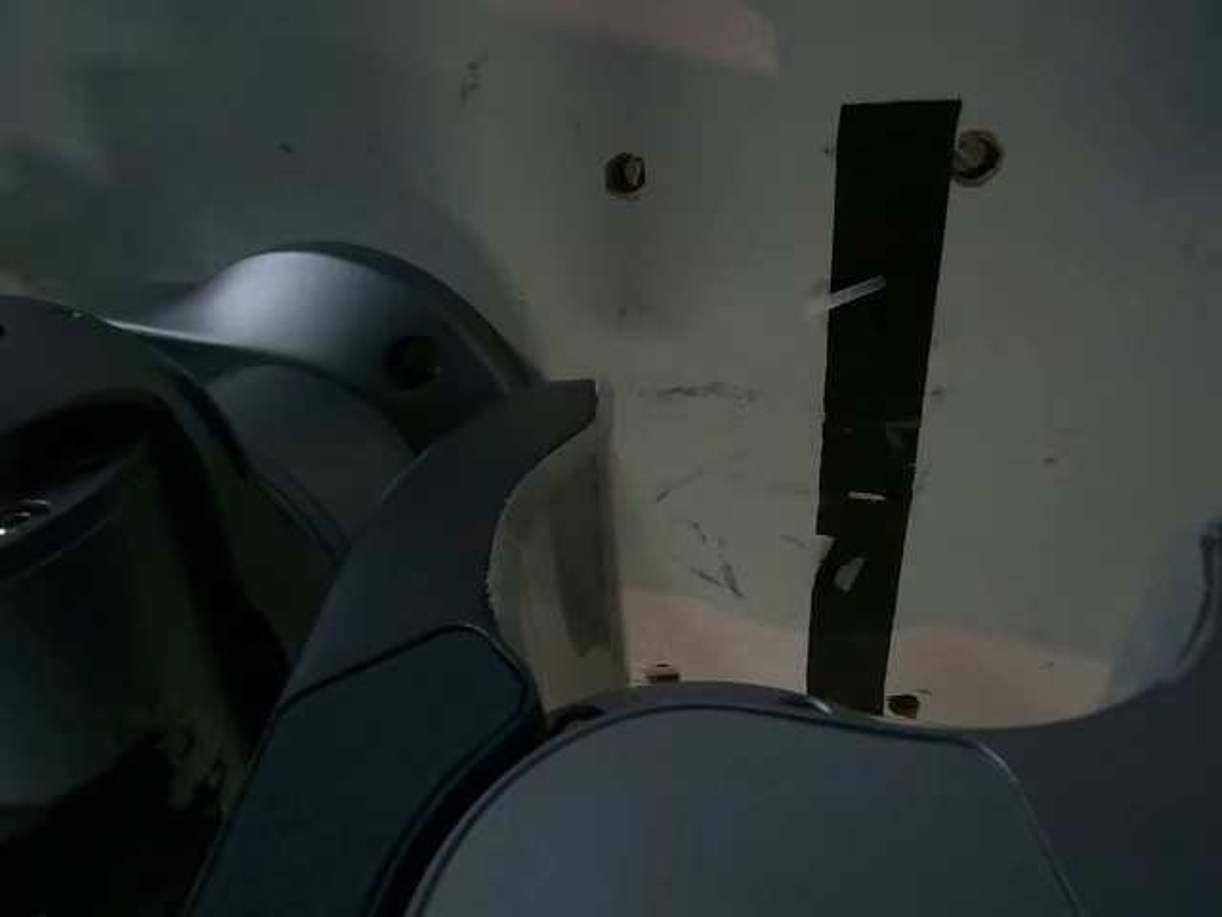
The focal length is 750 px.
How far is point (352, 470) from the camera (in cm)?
15.6
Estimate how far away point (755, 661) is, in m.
0.205
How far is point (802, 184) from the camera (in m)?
0.143
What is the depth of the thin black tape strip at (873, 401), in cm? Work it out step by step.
Real span: about 2.0 cm
Edges: (824, 396), (921, 407)
Apparent span = sqrt((921 - 824)^2 + (407 - 396)^2) = 98 px
Distance = focal length * real span / apparent span = 750 * 2.0 / 98 = 15.3 cm
